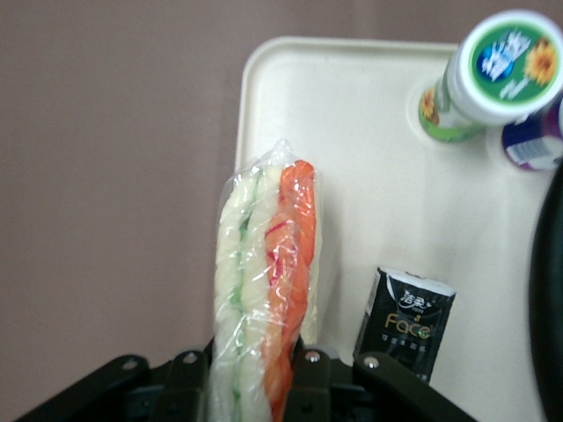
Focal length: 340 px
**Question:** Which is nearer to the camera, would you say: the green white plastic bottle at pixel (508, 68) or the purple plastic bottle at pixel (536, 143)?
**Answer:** the green white plastic bottle

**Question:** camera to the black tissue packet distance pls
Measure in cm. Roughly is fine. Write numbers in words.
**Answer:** twenty-three centimetres

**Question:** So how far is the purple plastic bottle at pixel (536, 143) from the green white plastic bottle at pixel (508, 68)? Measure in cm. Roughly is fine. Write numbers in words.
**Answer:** seven centimetres

